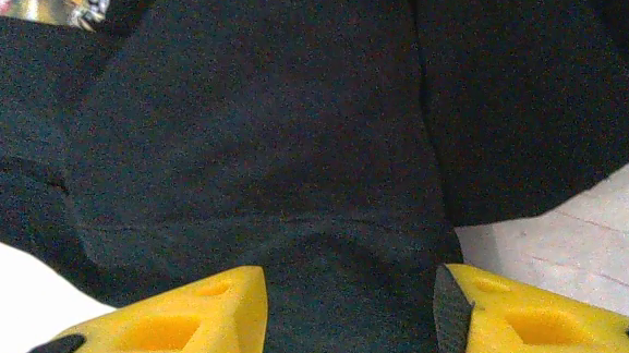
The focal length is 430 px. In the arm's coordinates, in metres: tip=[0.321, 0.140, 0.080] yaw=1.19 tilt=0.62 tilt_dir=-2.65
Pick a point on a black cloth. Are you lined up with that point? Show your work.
Black cloth: pixel (273, 82)
Spot straight below the gripper: (421, 229)
Offset right in the picture: about -0.041 m
Offset up in the picture: about 0.046 m
Picture right, in the arm's axes = (cos(yaw), sin(yaw)) = (cos(1.19), sin(1.19)) = (0.372, 0.928)
Picture up, in the arm's axes = (-sin(yaw), cos(yaw)) = (-0.928, 0.372)
Move = offset right * picture right + offset up * picture up = -0.041 * (0.372, 0.928) + 0.046 * (-0.928, 0.372) = (-0.058, -0.021) m
New position = tip + move = (0.321, 0.140) + (-0.058, -0.021) = (0.263, 0.119) m
Distance to move = sqrt((-0.058)^2 + (-0.021)^2) = 0.062 m
Lined up (within 0.02 m)? 0.062 >= 0.02, so no
